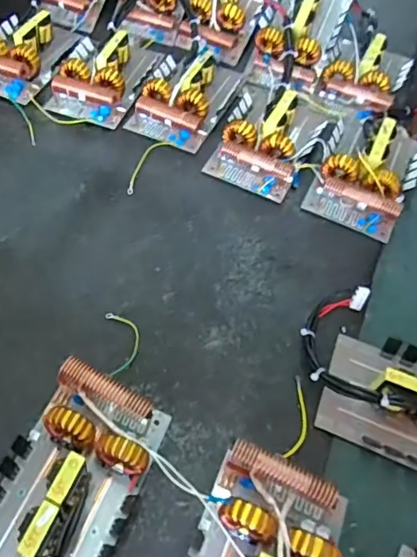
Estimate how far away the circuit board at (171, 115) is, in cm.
85.7
